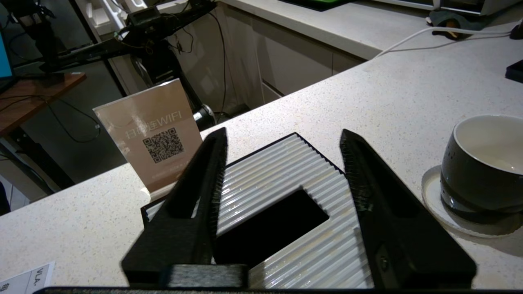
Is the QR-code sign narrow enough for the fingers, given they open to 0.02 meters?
nope

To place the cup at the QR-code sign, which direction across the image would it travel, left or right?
left

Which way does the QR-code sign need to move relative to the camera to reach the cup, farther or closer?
closer

